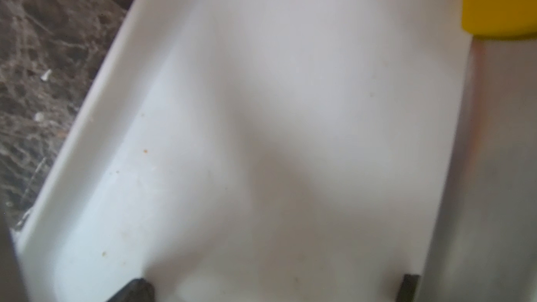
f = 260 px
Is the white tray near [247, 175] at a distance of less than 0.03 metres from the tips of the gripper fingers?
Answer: no
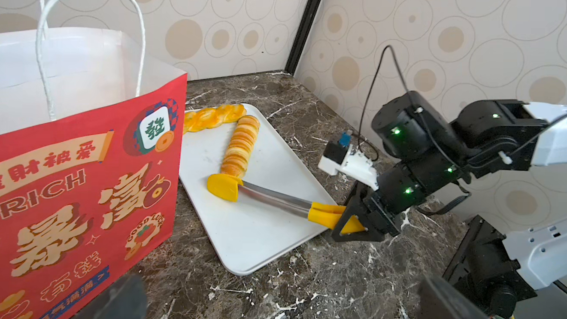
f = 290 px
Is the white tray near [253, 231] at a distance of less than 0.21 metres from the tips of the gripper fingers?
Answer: no
